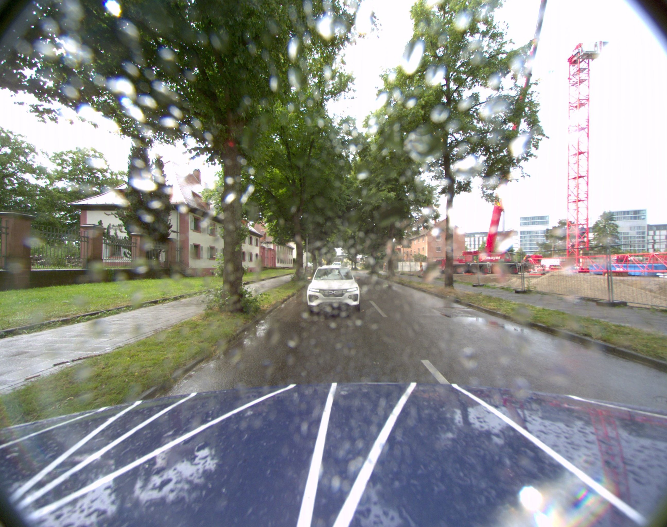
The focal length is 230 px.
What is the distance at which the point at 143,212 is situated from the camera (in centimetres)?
1911

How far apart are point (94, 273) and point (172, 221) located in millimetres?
10066

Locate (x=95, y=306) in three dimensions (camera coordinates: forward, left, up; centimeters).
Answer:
(726, 742, -125)

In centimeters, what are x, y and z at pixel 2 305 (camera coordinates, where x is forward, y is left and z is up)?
(727, 1031, -123)

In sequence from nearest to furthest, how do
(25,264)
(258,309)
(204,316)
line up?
(204,316) < (258,309) < (25,264)

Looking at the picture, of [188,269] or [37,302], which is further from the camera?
[188,269]

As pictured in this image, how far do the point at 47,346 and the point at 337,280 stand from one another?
22.4ft

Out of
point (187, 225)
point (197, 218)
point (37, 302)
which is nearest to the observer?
point (37, 302)

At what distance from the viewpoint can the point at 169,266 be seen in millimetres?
21263

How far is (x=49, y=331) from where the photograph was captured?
16.7 ft

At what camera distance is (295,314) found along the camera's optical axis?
7.87m

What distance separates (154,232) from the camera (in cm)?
2004

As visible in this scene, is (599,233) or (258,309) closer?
(258,309)

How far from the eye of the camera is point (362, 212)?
26.5 metres

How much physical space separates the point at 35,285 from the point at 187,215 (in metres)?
13.4

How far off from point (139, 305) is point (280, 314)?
473 centimetres

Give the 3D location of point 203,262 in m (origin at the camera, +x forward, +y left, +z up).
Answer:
(26.52, 14.91, 0.47)

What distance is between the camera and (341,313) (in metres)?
7.74

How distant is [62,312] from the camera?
6672 mm

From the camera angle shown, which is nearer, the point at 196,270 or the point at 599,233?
the point at 196,270

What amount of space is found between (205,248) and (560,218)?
338ft

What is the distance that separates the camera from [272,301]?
9684 mm

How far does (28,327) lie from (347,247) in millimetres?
73515
